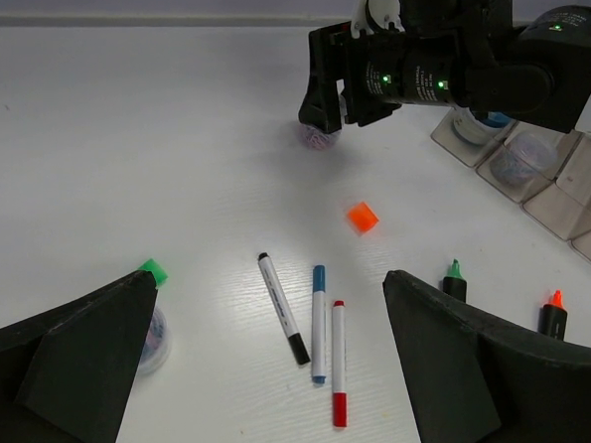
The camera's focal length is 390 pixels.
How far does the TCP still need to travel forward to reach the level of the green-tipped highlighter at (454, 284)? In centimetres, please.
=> Still 15.0 centimetres.
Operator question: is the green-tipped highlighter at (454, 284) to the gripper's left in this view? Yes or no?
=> no
